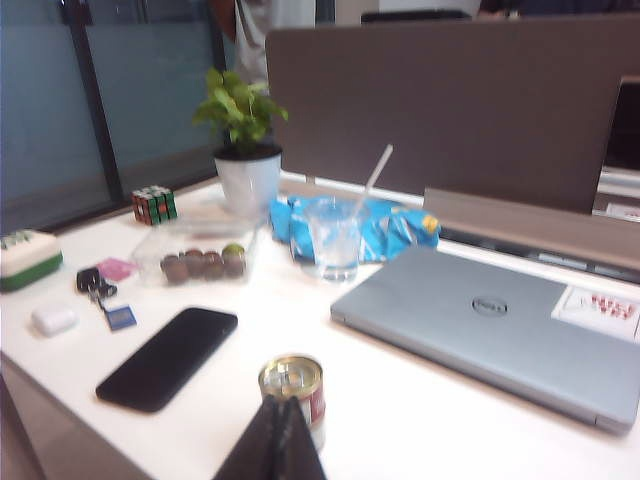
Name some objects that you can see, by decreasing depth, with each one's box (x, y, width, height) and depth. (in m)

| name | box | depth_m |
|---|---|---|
| Rubik's cube | [132, 185, 45, 40] | 0.878 |
| green potted plant | [192, 68, 96, 149] | 0.843 |
| blue snack bag | [270, 196, 171, 66] | 0.747 |
| clear plastic fruit container | [131, 219, 130, 68] | 0.718 |
| green and white box | [0, 230, 63, 61] | 0.673 |
| white drinking straw | [351, 144, 42, 74] | 0.606 |
| clear glass cup | [304, 197, 64, 85] | 0.604 |
| key with blue tag | [88, 289, 49, 42] | 0.593 |
| white earbud case | [32, 304, 46, 33] | 0.563 |
| silver Dell laptop | [331, 247, 309, 186] | 0.517 |
| black smartphone | [96, 308, 142, 104] | 0.481 |
| small tin can | [258, 355, 67, 95] | 0.381 |

